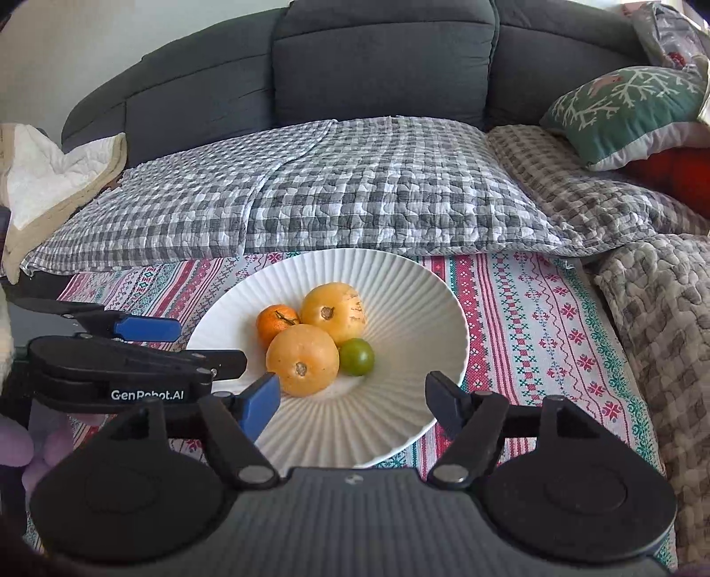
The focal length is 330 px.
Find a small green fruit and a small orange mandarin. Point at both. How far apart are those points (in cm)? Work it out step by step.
Small green fruit: at (357, 357), depth ≈ 23.4 cm
Small orange mandarin: at (275, 319), depth ≈ 24.8 cm
Gap across the image ≈ 6.8 cm
Depth gap = 24.8 − 23.4 = 1.4 cm
Total distance = √(gap across the image² + depth gap²) = √(6.8² + 1.4²) = 6.9 cm
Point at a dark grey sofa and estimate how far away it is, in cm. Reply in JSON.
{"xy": [381, 66], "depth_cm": 64.5}
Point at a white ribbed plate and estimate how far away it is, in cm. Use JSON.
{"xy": [412, 298], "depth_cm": 26.2}
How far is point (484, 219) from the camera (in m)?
0.319
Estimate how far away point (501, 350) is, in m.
0.245
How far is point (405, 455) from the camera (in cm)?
19.5
